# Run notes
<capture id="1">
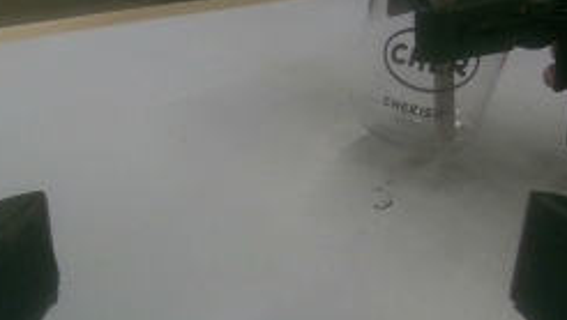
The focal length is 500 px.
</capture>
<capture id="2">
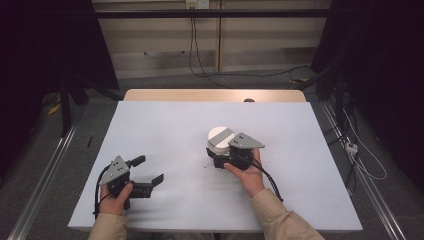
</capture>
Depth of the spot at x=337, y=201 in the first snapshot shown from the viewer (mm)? Maybe 259 mm.
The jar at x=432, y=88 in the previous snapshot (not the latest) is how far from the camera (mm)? Estimated at 250 mm.
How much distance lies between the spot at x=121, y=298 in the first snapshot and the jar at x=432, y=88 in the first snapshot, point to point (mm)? approx 172 mm
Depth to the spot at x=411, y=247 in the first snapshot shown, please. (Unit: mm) 236 mm.
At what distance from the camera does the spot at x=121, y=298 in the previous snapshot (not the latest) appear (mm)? It's roughly 184 mm from the lens.
